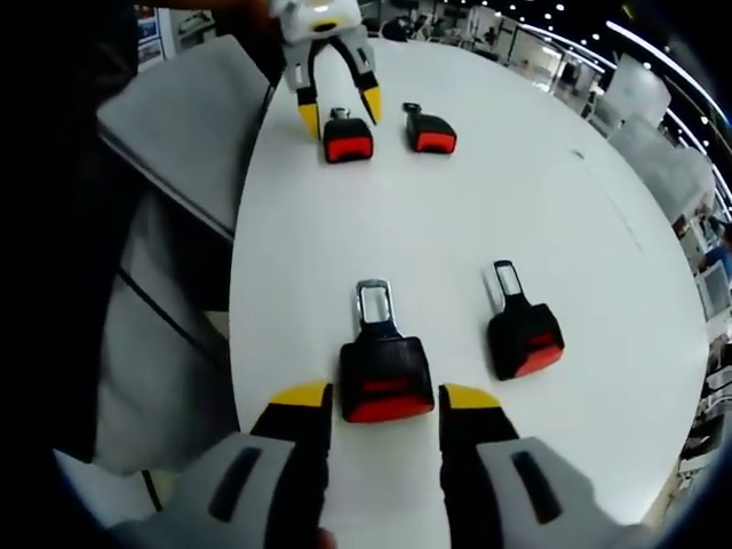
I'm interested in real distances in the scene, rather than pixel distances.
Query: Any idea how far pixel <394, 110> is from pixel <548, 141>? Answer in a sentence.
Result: My estimate is 31.2 centimeters.
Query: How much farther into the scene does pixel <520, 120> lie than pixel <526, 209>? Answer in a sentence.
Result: I'd say 13.5 centimeters.
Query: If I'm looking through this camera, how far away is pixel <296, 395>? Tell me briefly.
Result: Looks like 9.1 centimeters.
